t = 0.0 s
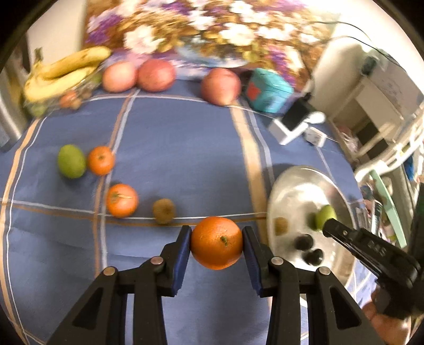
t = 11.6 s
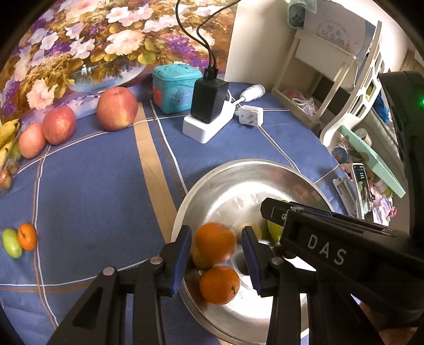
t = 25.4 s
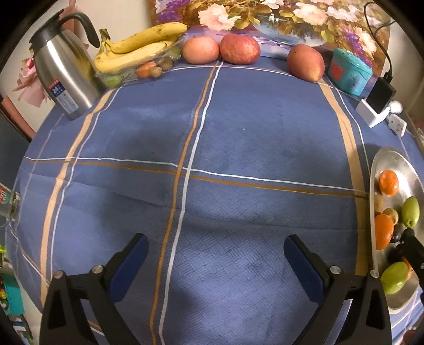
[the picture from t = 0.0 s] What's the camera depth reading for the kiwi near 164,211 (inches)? 6.5
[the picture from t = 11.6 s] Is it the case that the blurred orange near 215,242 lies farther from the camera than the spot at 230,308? No
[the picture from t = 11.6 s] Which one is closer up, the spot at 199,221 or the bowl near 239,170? spot at 199,221
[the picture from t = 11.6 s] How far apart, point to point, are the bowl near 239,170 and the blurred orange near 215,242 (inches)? 4.7
